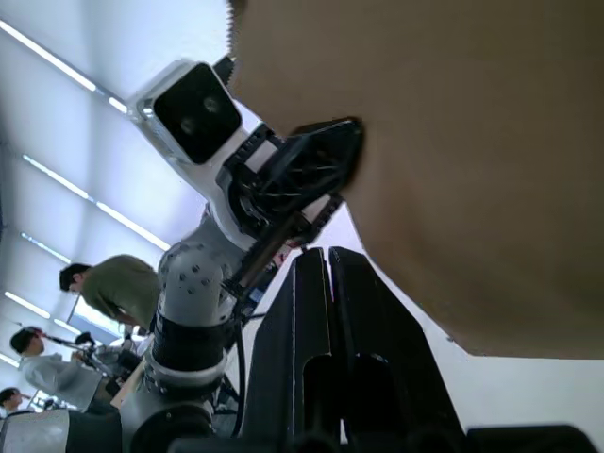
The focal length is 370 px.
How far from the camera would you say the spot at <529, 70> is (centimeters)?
8.7cm
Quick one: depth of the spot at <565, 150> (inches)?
3.7in
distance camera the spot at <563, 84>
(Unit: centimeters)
8.6cm
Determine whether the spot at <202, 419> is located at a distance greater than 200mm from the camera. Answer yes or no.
yes
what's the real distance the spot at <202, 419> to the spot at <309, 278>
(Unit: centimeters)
25.8cm
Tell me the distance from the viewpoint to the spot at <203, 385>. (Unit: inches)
11.2in
